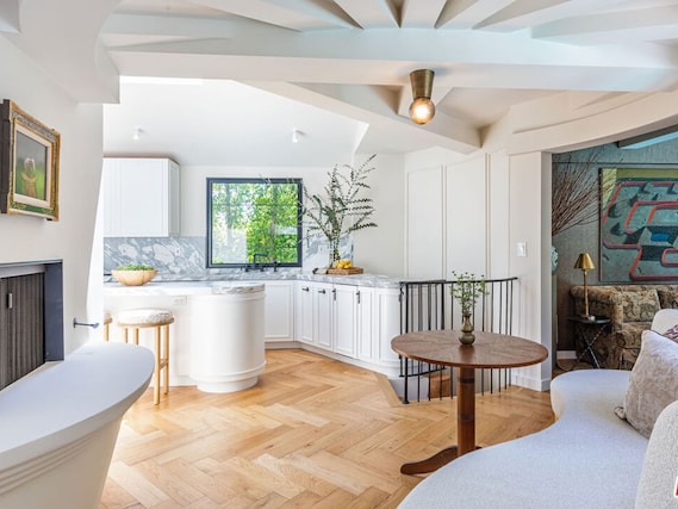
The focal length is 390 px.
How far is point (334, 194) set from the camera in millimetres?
4910

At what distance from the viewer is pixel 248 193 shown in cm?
514

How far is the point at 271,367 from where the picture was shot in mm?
4061

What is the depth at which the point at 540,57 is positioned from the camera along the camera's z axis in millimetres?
2004

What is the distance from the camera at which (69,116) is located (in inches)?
75.4

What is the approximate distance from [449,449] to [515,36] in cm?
221

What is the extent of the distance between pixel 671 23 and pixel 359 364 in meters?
3.41

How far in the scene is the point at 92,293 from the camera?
7.22ft

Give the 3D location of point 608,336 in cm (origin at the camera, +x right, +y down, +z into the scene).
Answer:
(272, 83, 390)

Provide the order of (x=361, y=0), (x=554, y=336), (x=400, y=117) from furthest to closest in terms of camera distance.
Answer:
(x=554, y=336), (x=400, y=117), (x=361, y=0)

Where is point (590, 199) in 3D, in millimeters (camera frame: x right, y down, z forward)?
(2814, -613, 4318)

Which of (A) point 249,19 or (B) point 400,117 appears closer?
(A) point 249,19

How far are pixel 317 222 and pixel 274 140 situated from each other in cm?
109

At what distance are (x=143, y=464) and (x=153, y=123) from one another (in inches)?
133

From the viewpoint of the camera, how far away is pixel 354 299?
4005mm

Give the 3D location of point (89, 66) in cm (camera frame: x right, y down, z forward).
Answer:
(-102, -77, 164)

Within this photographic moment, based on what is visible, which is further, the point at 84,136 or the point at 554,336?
the point at 554,336

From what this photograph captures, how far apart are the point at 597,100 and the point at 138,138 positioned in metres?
4.39

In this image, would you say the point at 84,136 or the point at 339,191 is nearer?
the point at 84,136

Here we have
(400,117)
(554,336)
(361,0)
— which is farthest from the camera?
(554,336)

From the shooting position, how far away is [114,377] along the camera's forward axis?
5.17 ft

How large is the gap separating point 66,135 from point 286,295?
10.2ft

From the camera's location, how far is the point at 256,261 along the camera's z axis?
5.10 m
